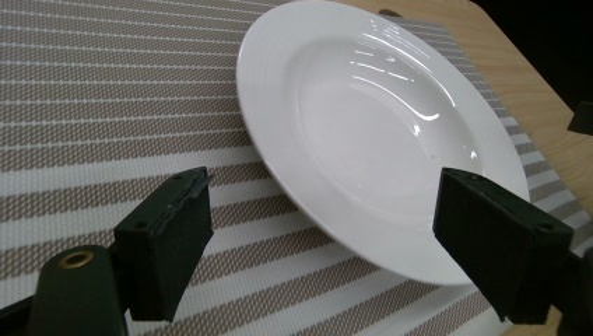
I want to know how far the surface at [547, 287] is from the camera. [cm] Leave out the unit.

6.6

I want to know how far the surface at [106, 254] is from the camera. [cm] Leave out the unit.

6.1

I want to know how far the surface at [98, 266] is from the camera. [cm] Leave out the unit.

5.7

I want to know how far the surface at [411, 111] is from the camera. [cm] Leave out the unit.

24.7

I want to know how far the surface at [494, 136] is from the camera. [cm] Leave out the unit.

22.9

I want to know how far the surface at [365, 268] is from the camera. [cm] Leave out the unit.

17.0

